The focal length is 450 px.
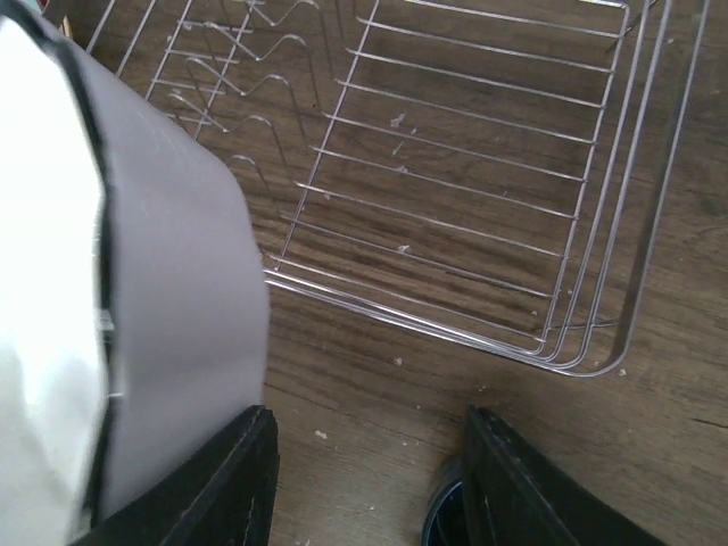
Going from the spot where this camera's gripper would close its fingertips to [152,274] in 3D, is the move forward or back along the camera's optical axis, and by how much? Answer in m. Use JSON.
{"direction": "back", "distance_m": 0.031}

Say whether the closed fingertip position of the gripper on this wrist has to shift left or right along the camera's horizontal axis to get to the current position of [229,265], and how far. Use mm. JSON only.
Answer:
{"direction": "left", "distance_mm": 26}

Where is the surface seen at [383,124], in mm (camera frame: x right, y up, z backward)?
(18, 124, -371)

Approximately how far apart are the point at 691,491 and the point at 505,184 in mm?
242

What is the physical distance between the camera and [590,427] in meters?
0.301

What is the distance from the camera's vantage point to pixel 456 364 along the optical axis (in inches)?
12.68

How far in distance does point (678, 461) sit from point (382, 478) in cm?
19.7

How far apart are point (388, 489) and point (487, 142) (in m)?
0.273

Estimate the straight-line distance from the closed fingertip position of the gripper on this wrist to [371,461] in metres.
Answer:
0.242

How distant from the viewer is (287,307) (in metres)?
0.348

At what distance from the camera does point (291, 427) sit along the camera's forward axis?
32.8cm

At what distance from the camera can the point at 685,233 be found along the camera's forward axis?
1.050 feet

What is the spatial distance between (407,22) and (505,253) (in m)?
0.224

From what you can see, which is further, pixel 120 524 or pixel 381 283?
pixel 381 283

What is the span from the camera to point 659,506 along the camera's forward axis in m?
0.286

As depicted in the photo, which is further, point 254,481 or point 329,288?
point 329,288

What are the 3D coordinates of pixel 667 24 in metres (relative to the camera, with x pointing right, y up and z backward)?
(0.248, 0.202, -0.356)

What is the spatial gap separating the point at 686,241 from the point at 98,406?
0.376 metres

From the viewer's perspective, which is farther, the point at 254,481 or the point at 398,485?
the point at 398,485

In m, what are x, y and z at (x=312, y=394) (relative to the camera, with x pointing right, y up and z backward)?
(-0.037, -0.091, -0.332)

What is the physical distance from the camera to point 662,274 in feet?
1.036

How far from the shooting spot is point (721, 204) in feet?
1.052

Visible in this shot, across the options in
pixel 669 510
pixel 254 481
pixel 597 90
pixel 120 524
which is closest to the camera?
pixel 120 524

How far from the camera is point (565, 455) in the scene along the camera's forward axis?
30.0 cm

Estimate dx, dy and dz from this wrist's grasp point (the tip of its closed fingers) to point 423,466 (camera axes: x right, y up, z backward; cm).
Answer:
(4.2, -10.2, -21.5)

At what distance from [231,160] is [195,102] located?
0.073 meters

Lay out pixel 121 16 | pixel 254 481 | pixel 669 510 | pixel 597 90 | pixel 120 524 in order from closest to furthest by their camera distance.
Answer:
pixel 120 524 < pixel 254 481 < pixel 669 510 < pixel 597 90 < pixel 121 16
